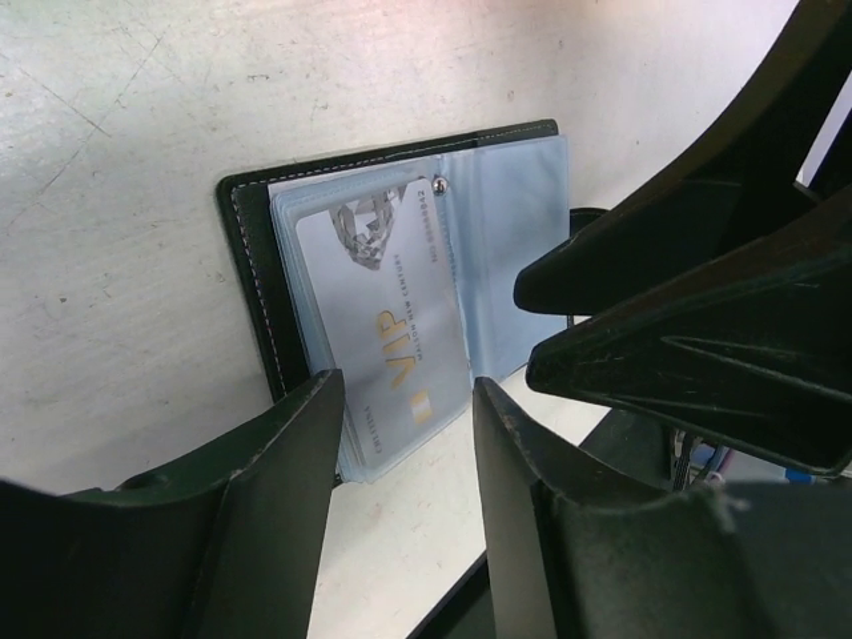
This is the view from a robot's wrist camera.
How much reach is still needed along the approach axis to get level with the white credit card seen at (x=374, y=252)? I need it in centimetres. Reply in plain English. 4.0 cm along the approach axis.
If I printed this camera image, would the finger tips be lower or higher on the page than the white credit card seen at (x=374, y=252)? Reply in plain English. In the camera image, the finger tips appear lower than the white credit card seen at (x=374, y=252).
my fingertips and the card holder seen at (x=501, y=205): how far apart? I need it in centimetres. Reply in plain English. 9.4 cm from the fingertips.
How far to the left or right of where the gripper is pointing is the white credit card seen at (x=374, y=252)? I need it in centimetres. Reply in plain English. Roughly 1.1 cm to the left.
